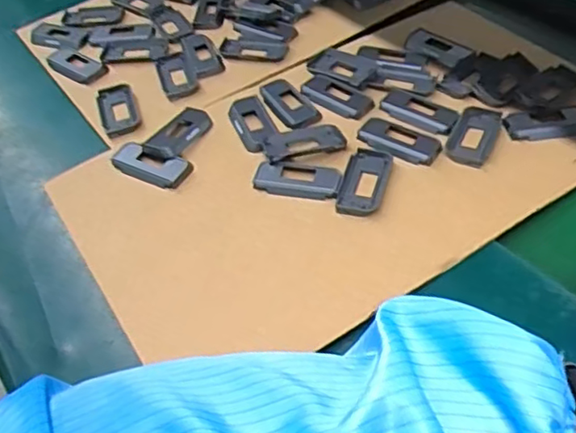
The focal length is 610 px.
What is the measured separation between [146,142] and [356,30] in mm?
277

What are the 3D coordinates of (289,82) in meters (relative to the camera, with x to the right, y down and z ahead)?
(0.001, -0.135, 0.618)

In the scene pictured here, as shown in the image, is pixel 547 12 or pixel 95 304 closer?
pixel 95 304

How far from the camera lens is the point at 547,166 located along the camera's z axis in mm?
529

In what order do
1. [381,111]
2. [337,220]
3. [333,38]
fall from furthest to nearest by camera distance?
[333,38] → [381,111] → [337,220]

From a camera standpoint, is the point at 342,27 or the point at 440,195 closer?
the point at 440,195

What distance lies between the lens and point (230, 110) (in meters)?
0.600

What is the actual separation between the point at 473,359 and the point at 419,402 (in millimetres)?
32

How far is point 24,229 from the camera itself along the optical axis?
0.536 m

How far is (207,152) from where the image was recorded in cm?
56.8

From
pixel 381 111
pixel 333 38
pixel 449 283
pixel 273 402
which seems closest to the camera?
pixel 273 402

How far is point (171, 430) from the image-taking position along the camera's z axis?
0.226 meters

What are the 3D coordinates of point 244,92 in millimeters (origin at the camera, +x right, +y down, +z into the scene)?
(-43, -125, 617)

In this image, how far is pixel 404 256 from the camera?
473 millimetres

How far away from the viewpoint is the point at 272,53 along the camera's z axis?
2.160 ft

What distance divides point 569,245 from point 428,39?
0.290 metres

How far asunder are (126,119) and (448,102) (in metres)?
0.319

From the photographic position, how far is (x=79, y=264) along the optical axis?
0.510 meters

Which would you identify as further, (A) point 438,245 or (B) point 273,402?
(A) point 438,245

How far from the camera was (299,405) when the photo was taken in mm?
227

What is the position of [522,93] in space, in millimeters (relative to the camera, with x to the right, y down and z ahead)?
(226, -118, 590)

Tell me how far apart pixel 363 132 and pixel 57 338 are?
0.314 meters

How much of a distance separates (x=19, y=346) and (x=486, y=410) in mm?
363
